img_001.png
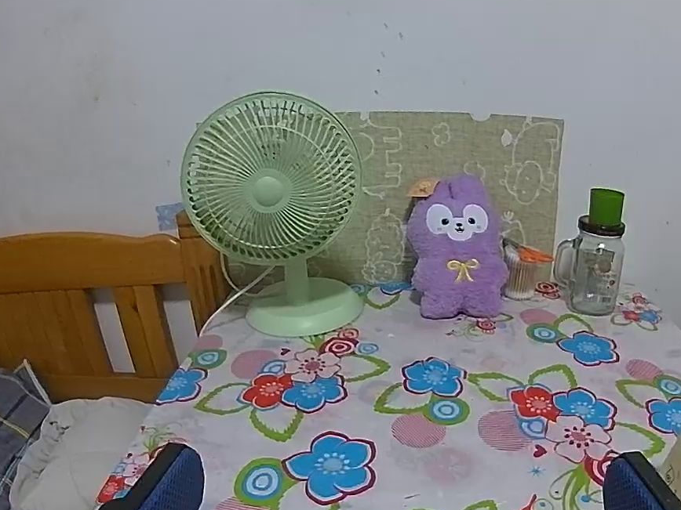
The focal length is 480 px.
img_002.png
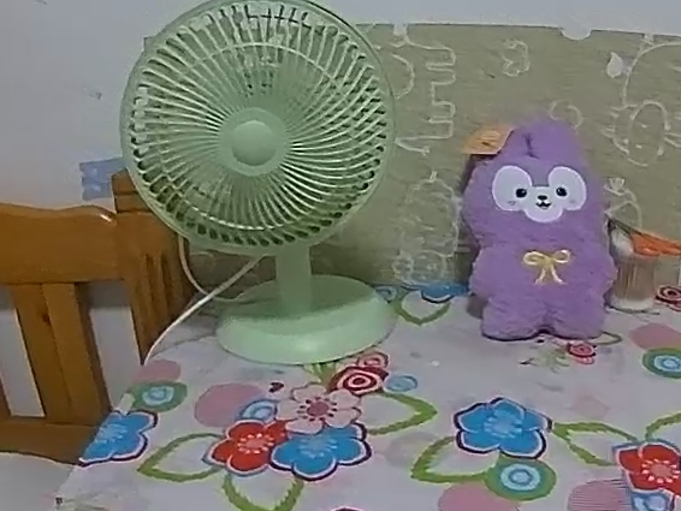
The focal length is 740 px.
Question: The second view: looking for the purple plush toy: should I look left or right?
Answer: right

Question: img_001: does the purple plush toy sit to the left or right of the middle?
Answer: right

